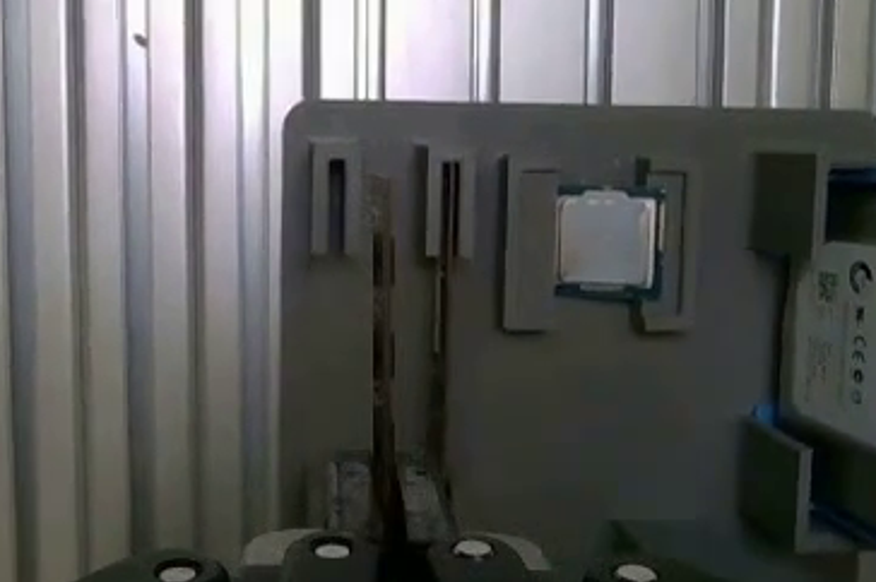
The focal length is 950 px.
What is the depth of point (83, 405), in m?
0.33
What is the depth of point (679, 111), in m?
0.32
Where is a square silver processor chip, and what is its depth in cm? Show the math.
Pixel: (607, 224)
Edges: (557, 242), (660, 242)
Size in pixels = 660 − 557 = 103 px
Real size ≈ 3.3 cm
Distance from the camera = focal length × real size / size in pixels = 950 × 3.3 / 103 = 30.4 cm
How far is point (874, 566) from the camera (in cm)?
33.8
